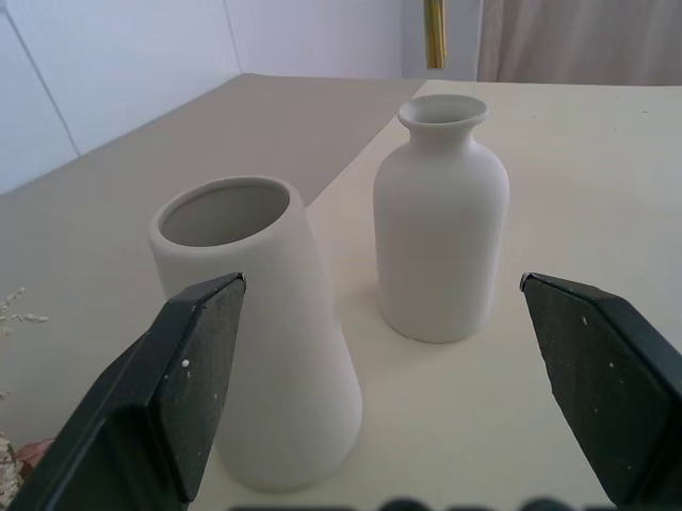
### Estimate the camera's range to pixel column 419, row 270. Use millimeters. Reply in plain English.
Looking through the camera, pixel column 419, row 270 is about 237 mm away.

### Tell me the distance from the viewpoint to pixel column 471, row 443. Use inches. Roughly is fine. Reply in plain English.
The depth of pixel column 471, row 443 is 8 in.

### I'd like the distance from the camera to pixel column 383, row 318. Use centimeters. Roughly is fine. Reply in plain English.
The range from the camera to pixel column 383, row 318 is 29 cm.

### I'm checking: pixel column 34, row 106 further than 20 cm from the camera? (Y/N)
Y

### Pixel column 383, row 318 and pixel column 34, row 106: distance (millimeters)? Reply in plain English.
Pixel column 383, row 318 and pixel column 34, row 106 are 521 mm apart.

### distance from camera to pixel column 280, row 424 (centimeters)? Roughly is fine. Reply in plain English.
The camera is separated from pixel column 280, row 424 by 18 cm.

